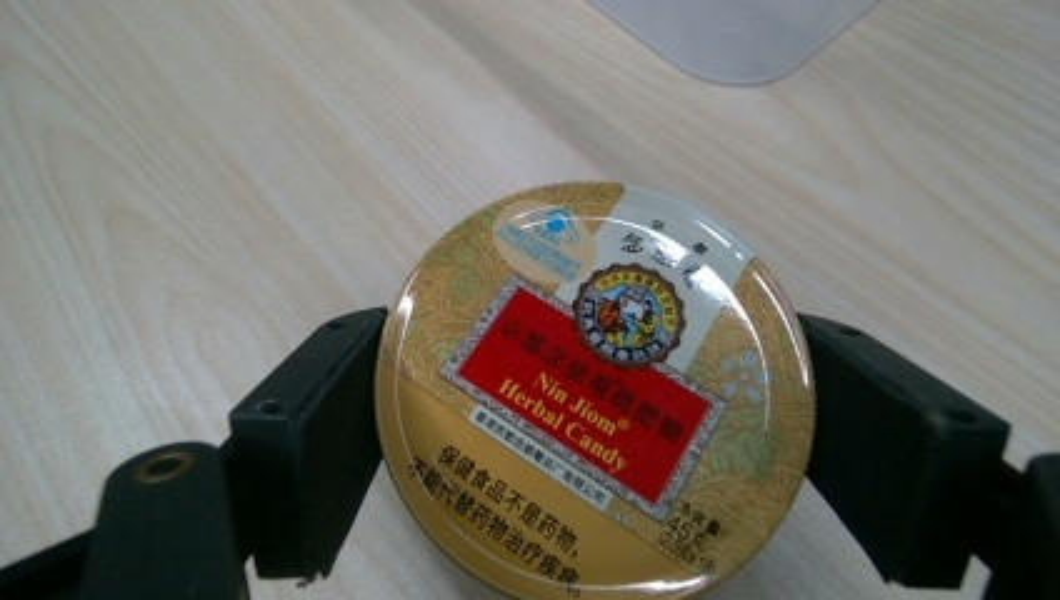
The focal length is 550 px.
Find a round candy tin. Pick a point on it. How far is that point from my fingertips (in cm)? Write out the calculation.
Where the fingertips would meet: pixel (572, 331), depth ≈ 11.2 cm
Round candy tin: pixel (593, 381), depth ≈ 7.9 cm
Forward = object depth − fingertip depth = 7.9 − 11.2 = -3.3 cm
Right of the fingertips ≈ 0.1 cm
Down from the fingertips ≈ 0.5 cm
Straight-line distance = √(forward² + right² + down²) = √((-3.3)² + 0.1² + 0.5²) = 3.3 cm
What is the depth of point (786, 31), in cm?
18.4
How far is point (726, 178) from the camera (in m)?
0.162
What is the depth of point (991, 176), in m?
0.161
